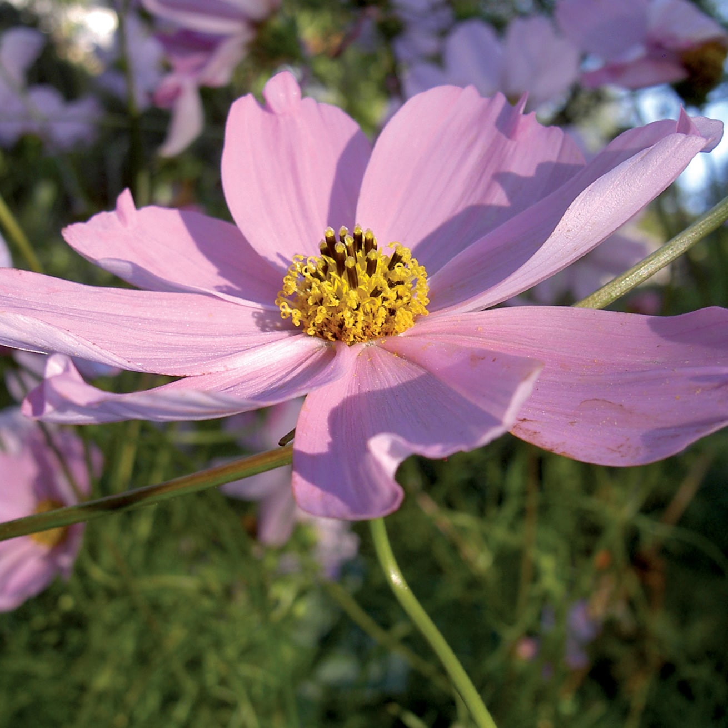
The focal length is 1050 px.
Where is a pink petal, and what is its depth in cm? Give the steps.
Location: (193, 392)
Edges: (23, 408), (345, 366)
Apparent size = sqrt((345 - 23)^2 + (408 - 366)^2) = 325 px
Physical size: about 3.0 cm
Depth = focal length * physical size / apparent size = 1050 * 3.0 / 325 = 9.7 cm
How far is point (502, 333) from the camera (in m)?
0.12
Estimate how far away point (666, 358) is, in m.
0.11
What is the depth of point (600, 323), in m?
0.11
